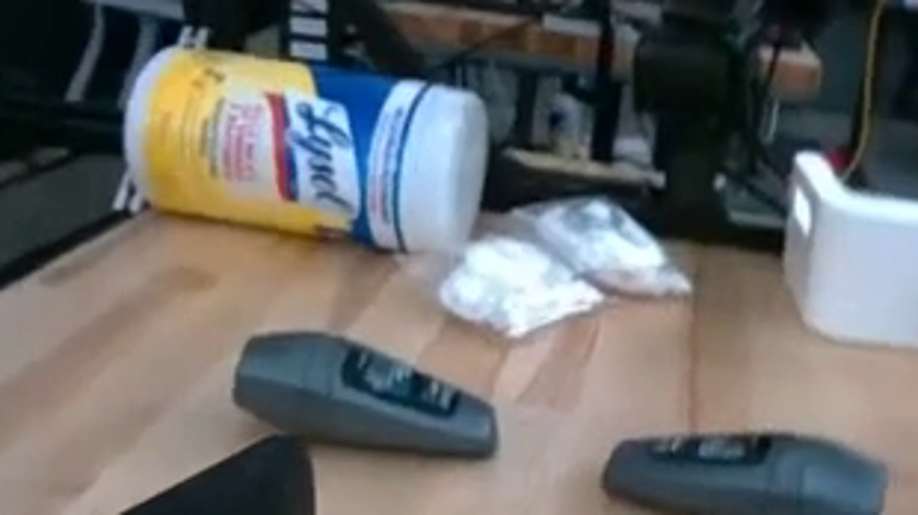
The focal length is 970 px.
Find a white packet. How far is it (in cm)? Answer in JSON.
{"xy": [578, 226], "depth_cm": 59.5}
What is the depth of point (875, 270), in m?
0.55
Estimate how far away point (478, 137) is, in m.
0.62
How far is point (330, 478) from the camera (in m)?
0.39
